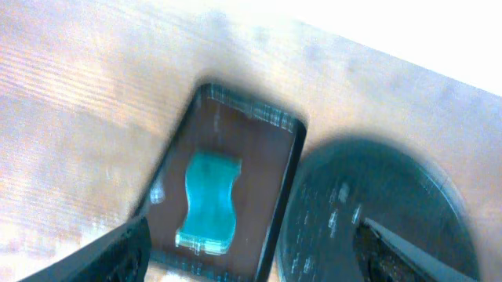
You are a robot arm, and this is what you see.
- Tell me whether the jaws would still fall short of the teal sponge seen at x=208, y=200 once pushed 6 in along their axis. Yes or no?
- Yes.
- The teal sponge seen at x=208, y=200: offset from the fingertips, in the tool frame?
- 2.4 in left, then 5.9 in down, then 7.9 in forward.
